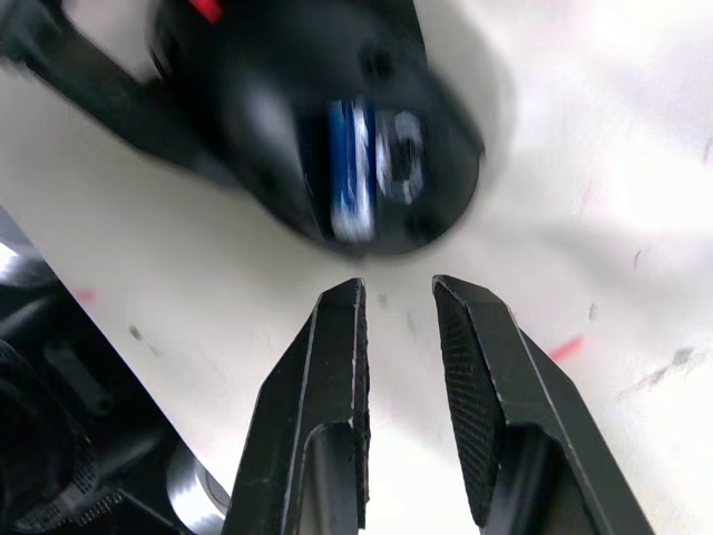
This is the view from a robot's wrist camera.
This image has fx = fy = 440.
Input: In this picture, how far from the camera is the point at 570,255? I need it in inches. A rough figure will do. Digits only.
Output: 5
Input: Depth-wise, which is further back, the point at 93,402 or the point at 652,166?
Output: point at 93,402
Input: The point at 570,255 is how far from the point at 93,402? I need it in inches. A rough figure will do. Digits only.
Output: 11
Input: Which one is farther, camera-wise: the point at 544,124 or the point at 44,359?
Output: point at 44,359
Input: Measure how far the point at 404,64 and the point at 648,334 are from each other. I need it in inches. A rough figure will do. Digits only.
Output: 4
